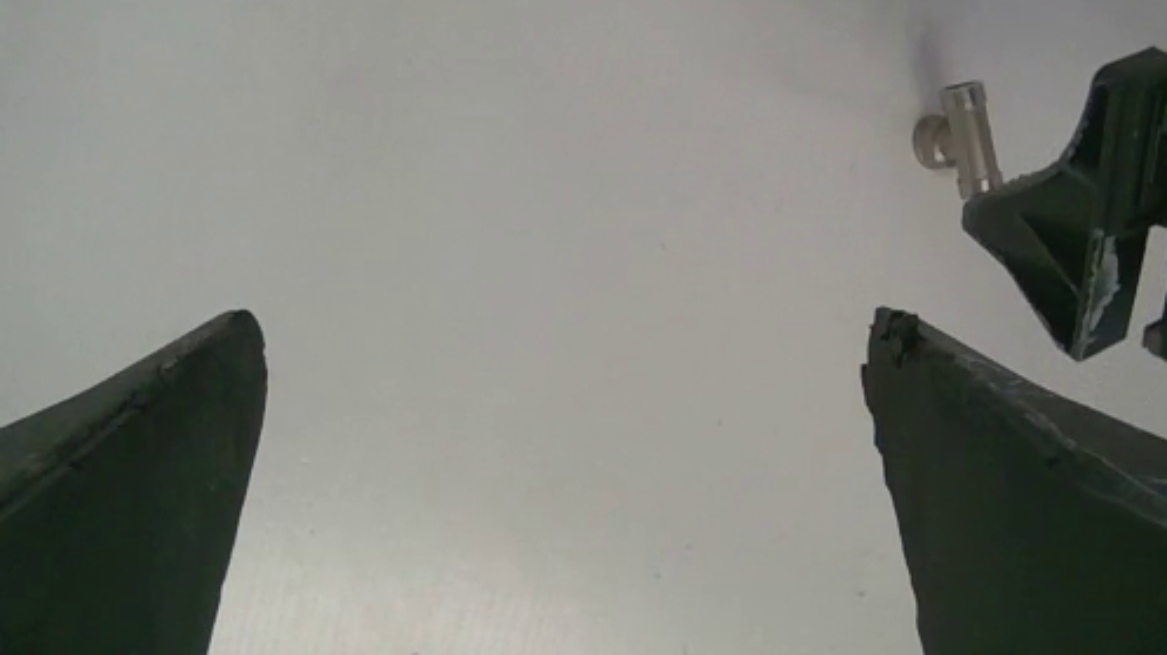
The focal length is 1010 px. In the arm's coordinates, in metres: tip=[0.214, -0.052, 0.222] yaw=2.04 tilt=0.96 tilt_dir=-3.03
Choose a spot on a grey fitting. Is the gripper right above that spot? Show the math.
Grey fitting: pixel (954, 137)
Spot straight below the gripper: (286, 260)
Error right in the image ≈ 0.295 m
Error up in the image ≈ 0.048 m
Image right, in the arm's axes = (cos(yaw), sin(yaw)) = (cos(2.04), sin(2.04)) = (-0.452, 0.892)
Image up, in the arm's axes = (-sin(yaw), cos(yaw)) = (-0.892, -0.452)
Move = error right · image right + error up · image up = 0.295 · (-0.452, 0.892) + 0.048 · (-0.892, -0.452) = (-0.176, 0.241) m
New position = tip + move = (0.214, -0.052) + (-0.176, 0.241) = (0.038, 0.189) m
Length of the move = √((-0.176)² + 0.241²) = 0.298 m
Lined up (within 0.02 m)? 0.298 ≥ 0.02, so no
